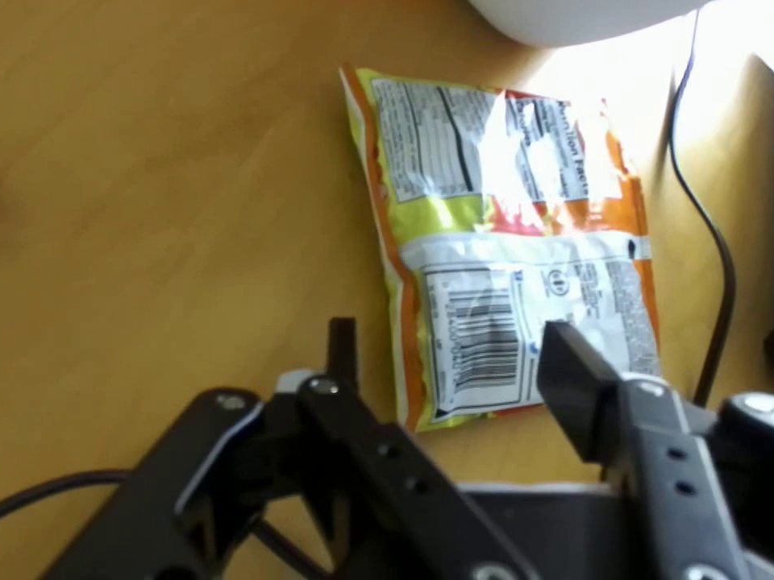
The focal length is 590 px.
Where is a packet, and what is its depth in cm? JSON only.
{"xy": [504, 182], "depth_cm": 20.6}
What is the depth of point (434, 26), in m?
0.23
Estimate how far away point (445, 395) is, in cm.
18.2
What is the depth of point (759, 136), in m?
0.30
